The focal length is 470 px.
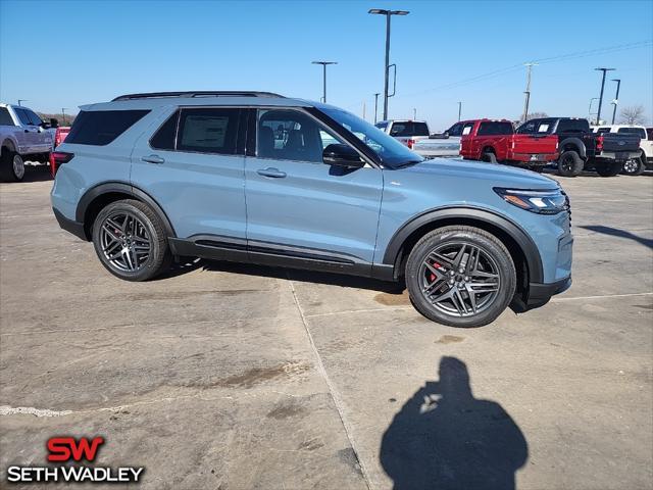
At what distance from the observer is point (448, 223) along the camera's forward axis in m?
3.71

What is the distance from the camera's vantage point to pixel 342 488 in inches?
81.1

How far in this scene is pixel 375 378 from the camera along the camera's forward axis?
2959mm

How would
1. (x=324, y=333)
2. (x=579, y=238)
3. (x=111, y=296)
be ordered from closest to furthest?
(x=324, y=333) → (x=111, y=296) → (x=579, y=238)

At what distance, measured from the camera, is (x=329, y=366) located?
309 cm

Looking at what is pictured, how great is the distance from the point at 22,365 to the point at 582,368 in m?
3.70

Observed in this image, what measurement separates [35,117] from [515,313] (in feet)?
52.8

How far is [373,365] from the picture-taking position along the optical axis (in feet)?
10.2

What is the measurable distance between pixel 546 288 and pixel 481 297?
0.48 m

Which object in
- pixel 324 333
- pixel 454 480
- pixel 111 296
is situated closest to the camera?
pixel 454 480

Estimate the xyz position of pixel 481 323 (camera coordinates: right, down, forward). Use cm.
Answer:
(122, 62, 367)

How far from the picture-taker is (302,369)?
3.05 meters

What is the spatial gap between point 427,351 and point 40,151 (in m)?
15.5

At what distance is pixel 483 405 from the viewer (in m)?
2.68

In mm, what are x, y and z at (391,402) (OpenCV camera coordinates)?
(375, 912, 2695)

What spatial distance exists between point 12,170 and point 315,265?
13.0 metres

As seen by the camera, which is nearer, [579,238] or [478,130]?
[579,238]

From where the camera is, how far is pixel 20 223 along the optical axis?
755cm

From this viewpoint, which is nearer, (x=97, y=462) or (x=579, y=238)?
(x=97, y=462)

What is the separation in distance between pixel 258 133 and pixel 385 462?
9.42ft

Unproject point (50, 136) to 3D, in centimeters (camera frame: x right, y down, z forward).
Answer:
(-915, -360, 1545)

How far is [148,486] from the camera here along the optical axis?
6.77ft

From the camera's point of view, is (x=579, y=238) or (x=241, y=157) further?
(x=579, y=238)
